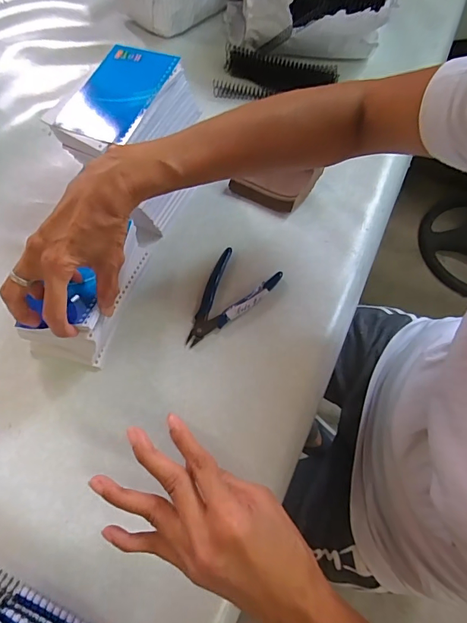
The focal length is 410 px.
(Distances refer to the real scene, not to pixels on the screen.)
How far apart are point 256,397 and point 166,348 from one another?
0.351 ft

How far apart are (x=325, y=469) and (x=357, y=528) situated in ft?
0.300

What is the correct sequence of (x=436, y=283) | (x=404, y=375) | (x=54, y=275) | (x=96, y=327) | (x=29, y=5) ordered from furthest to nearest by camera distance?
(x=436, y=283)
(x=29, y=5)
(x=404, y=375)
(x=96, y=327)
(x=54, y=275)

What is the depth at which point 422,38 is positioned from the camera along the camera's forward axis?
605 millimetres

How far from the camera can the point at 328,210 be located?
49.6 cm

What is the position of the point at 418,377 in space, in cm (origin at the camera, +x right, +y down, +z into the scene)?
(20.4, 7.3, 44.9)

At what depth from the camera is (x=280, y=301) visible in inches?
17.53

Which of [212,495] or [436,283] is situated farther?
[436,283]

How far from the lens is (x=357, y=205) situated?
1.631ft

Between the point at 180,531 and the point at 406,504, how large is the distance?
10.64 inches

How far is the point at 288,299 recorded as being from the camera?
0.448 metres

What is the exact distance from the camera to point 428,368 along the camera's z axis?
1.454ft

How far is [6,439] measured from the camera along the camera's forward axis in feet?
1.274

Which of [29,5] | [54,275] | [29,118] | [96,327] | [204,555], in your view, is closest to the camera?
[204,555]

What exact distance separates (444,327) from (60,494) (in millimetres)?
452

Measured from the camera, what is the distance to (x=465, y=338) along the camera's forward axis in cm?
31.3

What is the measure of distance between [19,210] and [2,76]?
0.238m

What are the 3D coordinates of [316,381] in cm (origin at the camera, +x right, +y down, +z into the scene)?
(8.5, 7.2, 41.5)

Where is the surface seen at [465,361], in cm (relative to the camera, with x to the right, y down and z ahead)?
(17.9, 3.8, 31.5)

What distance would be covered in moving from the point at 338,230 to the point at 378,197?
0.243ft

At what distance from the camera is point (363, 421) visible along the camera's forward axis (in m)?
0.532

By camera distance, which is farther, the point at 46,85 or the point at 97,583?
the point at 46,85

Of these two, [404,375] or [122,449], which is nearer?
[122,449]
